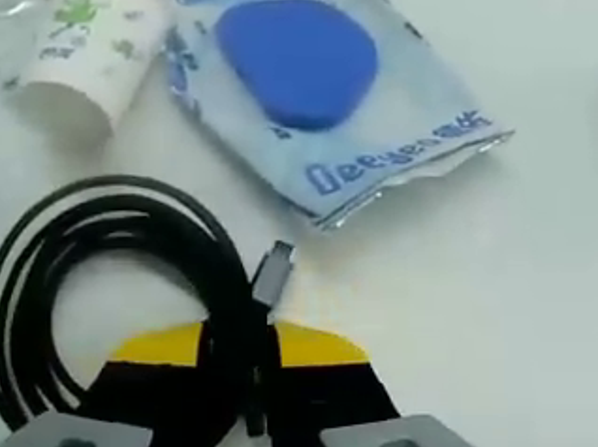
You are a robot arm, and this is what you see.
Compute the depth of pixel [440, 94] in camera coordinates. Approximately 17.2 centimetres.
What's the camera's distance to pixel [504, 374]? Approximately 12.1 centimetres.
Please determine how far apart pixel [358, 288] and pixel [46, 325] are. Approximately 11.9 centimetres.
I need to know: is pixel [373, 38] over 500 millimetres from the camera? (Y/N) N.
